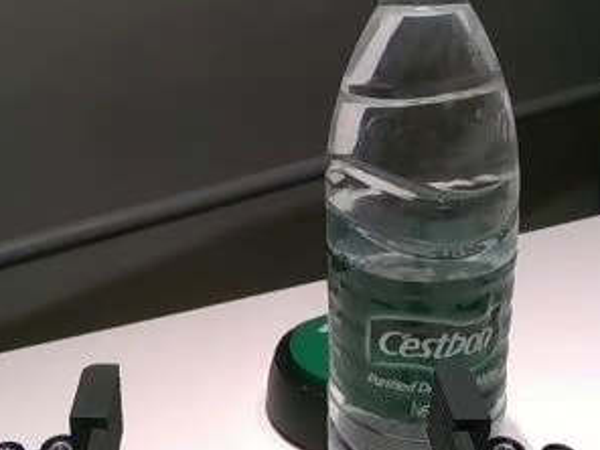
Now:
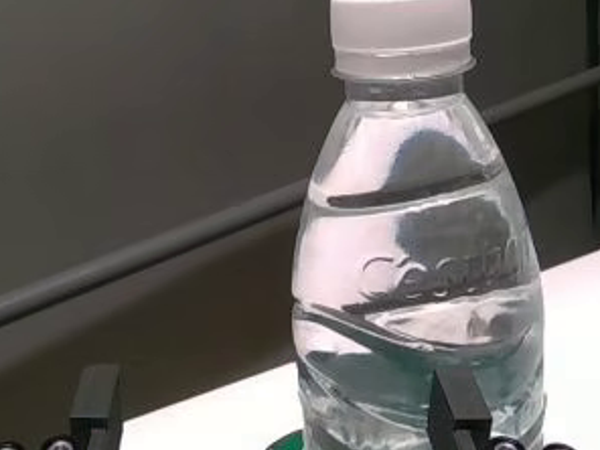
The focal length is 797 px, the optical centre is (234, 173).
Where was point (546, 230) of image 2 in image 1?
hidden
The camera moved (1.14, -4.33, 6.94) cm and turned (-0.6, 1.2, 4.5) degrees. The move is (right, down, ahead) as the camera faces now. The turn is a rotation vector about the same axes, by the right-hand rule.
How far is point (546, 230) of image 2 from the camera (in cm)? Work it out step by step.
Same point in image 1: hidden, so can't triangulate
Depth by eye ≈ 137.1 cm
